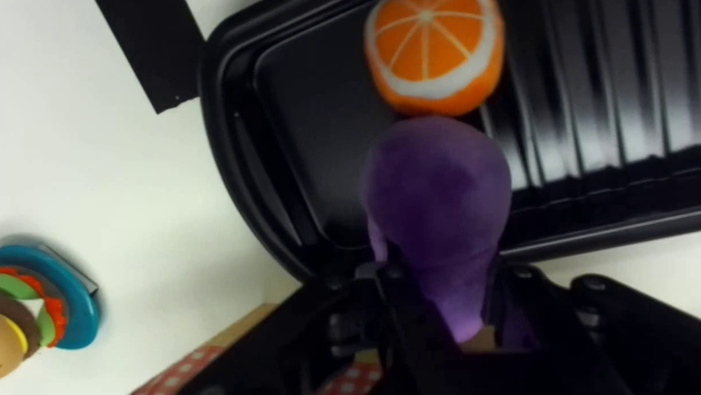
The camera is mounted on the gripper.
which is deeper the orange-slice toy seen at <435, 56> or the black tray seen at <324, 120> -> black tray
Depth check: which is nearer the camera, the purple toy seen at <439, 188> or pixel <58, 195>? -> purple toy seen at <439, 188>
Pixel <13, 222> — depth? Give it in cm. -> 31.1
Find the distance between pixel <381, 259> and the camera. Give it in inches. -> 6.0
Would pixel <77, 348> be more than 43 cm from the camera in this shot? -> no
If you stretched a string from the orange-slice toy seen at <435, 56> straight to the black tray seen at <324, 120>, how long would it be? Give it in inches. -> 3.3
